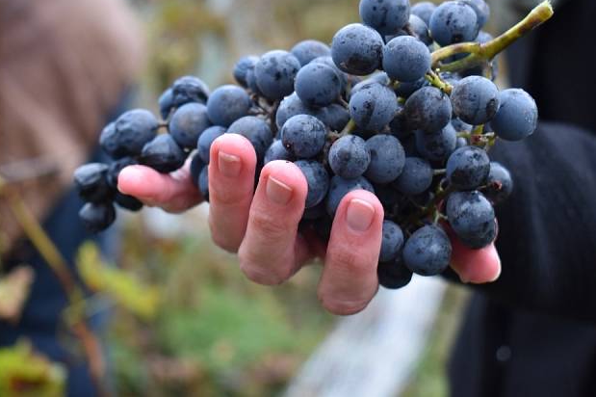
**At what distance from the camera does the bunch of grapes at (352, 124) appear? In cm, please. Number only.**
34.4

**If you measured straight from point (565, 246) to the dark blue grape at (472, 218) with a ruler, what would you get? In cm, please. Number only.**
8.9

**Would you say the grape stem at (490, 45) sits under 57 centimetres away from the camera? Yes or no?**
yes

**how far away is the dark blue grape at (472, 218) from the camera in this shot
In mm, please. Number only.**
344

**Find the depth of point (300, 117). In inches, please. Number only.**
13.3

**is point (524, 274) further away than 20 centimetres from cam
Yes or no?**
yes

